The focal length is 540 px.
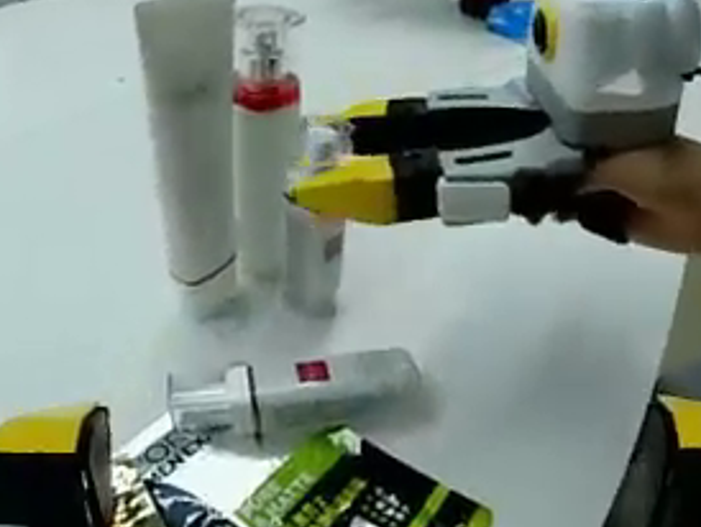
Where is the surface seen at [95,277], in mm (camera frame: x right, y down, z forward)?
(-167, 14, 329)

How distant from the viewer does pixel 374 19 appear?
2.881ft

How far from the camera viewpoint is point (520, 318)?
341mm

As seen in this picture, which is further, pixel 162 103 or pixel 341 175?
pixel 341 175

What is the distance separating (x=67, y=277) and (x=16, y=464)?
27.9 centimetres

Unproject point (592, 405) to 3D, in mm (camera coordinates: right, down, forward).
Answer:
(140, 87, 288)

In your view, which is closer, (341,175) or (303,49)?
(341,175)

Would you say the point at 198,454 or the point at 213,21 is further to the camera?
the point at 198,454

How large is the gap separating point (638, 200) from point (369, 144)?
145 mm

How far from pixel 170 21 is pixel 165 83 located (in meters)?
0.03

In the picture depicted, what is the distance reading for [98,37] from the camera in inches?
26.89

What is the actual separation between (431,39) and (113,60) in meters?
0.49

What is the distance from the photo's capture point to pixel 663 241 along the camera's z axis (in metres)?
0.24

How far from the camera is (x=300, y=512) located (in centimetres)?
22.7

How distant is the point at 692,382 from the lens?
28.3 centimetres

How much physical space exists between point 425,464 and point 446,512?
2.9 centimetres

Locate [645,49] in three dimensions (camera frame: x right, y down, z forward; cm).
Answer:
(12.4, -8.5, 18.8)

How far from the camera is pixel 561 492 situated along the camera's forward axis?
245mm

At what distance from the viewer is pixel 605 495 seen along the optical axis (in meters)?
0.24

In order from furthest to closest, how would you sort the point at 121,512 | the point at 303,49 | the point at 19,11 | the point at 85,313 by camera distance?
the point at 19,11
the point at 303,49
the point at 85,313
the point at 121,512

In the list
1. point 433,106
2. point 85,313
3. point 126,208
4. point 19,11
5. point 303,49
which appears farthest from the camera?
point 19,11

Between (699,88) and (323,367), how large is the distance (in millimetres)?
960

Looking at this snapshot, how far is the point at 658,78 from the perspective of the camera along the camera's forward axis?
0.20 meters
